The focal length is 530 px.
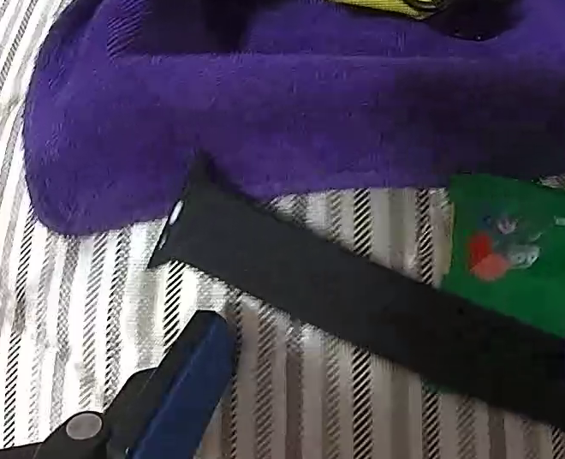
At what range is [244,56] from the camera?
108 millimetres

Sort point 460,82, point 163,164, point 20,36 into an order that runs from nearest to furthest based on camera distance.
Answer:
point 460,82 → point 163,164 → point 20,36

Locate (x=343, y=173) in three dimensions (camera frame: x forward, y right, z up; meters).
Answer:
(0.127, 0.015, 0.014)

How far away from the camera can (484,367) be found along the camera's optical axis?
11.4 cm

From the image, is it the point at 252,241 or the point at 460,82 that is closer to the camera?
the point at 460,82

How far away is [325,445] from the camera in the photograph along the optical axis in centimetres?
11.5

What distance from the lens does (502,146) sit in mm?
116

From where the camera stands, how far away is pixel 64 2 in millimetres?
172

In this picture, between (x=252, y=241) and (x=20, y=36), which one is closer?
(x=252, y=241)

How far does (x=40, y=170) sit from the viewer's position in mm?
128

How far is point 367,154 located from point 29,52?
130 millimetres

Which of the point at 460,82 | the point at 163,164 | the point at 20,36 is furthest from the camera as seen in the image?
the point at 20,36

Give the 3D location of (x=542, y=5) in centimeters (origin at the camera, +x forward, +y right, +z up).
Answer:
(14.0, 8.0, 7.1)

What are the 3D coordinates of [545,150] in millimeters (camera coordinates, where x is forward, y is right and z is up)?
(117, 64, 19)

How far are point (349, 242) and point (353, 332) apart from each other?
23 millimetres

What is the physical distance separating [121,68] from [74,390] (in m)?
0.081

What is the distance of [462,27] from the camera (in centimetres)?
13.6

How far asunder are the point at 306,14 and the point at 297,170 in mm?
55

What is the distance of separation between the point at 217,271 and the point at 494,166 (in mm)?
74

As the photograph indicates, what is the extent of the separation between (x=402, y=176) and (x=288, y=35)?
56 mm

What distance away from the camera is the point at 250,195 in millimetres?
134

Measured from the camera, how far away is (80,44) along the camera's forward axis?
0.377 feet

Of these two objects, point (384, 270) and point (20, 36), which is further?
point (20, 36)
